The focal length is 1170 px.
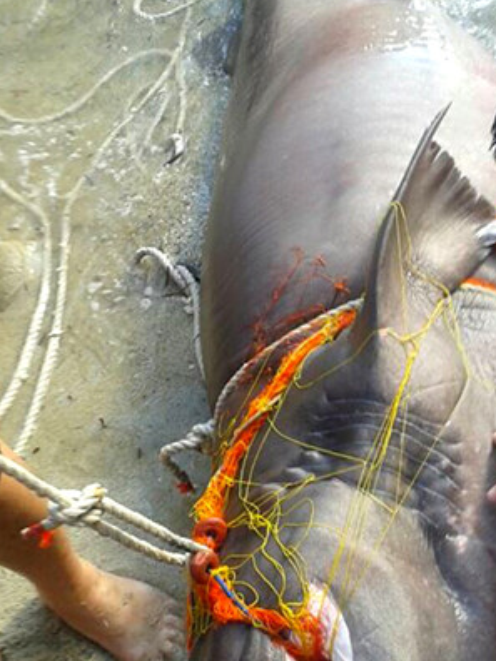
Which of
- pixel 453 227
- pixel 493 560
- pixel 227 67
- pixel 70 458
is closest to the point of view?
pixel 493 560

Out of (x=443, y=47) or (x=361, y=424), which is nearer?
(x=361, y=424)

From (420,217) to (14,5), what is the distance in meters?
3.13

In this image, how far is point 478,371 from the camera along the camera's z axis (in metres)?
2.53

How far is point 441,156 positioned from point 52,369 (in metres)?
1.52

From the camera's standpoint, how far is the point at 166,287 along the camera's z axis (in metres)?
3.79

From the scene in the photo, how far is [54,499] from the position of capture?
7.29ft

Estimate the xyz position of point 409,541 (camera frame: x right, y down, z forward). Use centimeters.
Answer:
(31, 40, 221)

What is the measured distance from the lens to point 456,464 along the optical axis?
234 cm

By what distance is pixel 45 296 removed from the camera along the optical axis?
384cm

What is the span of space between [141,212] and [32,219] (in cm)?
40

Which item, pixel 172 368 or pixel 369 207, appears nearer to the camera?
pixel 369 207

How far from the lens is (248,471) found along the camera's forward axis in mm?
2491

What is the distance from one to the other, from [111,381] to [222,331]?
2.17ft

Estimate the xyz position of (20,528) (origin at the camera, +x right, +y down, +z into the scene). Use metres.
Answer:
(-0.51, 0.44, 2.63)

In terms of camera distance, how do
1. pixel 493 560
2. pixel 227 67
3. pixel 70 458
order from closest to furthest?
1. pixel 493 560
2. pixel 70 458
3. pixel 227 67

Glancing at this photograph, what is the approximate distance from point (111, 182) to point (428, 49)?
1285mm

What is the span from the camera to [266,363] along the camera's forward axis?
267 cm

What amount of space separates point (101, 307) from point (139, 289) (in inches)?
5.4

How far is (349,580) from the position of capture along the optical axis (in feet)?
6.90

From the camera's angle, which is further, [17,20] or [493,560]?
[17,20]

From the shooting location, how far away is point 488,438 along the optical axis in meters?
2.42

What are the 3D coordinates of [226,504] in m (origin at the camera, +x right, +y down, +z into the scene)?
(-0.05, 0.37, 2.49)
